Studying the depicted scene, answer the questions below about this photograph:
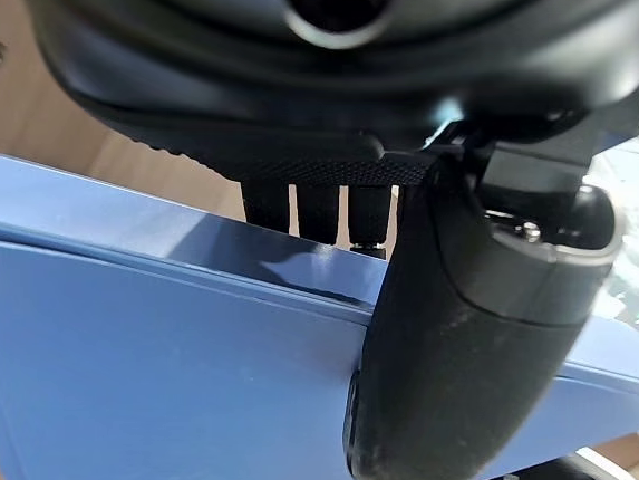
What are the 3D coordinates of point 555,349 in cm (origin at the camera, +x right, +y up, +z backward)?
(4.7, -2.2, -6.3)

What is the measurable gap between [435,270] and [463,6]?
4.0cm

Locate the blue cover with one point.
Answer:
(144, 356)

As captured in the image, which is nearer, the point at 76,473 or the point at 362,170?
the point at 362,170

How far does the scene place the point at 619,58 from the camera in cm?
4.4

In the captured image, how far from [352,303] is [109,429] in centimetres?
10.4

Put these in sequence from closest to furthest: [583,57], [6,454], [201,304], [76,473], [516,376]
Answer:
[583,57]
[516,376]
[201,304]
[6,454]
[76,473]

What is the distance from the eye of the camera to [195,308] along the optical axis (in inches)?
3.67

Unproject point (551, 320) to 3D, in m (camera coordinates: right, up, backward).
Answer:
(0.043, -0.015, -0.059)

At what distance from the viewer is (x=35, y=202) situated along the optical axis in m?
0.09

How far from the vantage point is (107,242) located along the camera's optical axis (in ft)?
0.28

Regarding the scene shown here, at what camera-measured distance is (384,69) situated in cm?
4.8

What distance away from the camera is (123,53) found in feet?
0.17

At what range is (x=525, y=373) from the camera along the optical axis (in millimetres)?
66

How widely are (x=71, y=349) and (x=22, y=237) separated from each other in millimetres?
40

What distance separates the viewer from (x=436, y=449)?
7.8 cm

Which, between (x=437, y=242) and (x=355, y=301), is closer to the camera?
(x=437, y=242)

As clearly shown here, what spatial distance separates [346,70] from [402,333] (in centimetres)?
5.0
